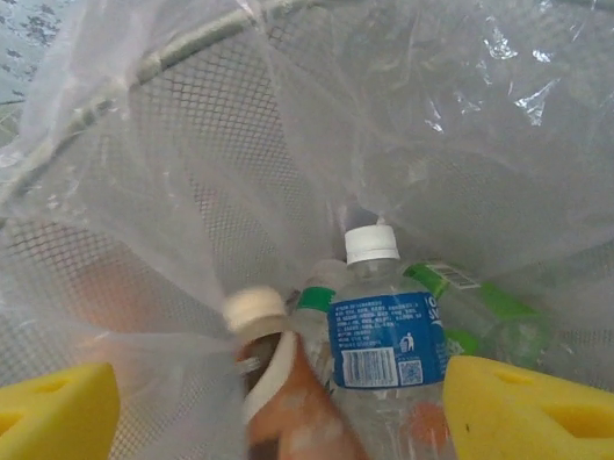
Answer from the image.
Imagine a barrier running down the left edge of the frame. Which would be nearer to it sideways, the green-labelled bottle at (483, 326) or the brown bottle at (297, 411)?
the brown bottle
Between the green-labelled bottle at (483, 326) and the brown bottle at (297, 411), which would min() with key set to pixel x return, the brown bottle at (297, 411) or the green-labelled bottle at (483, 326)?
the brown bottle
